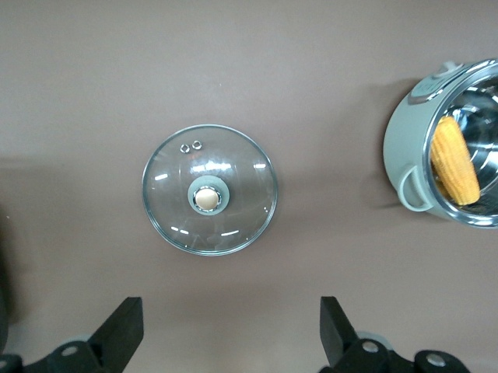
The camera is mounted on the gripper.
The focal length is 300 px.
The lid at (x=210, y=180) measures 239 millimetres across.
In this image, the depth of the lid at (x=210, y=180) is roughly 522 millimetres.
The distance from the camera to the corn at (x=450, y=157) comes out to 472 millimetres.
